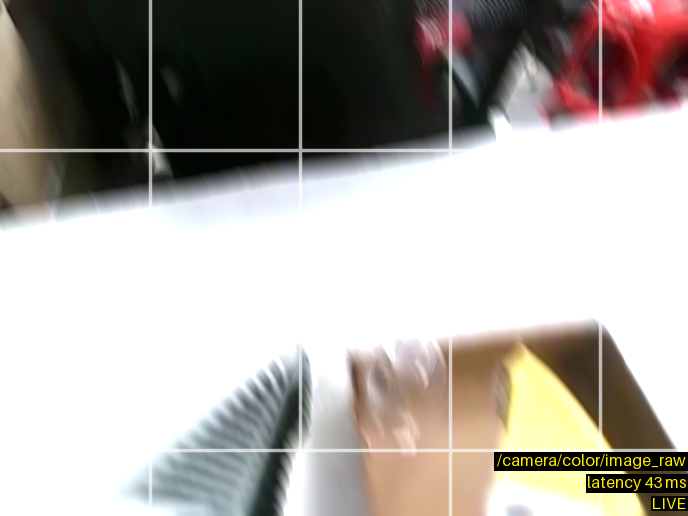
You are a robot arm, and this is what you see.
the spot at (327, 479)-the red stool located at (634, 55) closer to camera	the spot at (327, 479)
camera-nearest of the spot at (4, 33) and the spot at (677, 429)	the spot at (677, 429)
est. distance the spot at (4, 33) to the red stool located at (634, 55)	1626mm
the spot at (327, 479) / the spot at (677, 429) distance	218mm
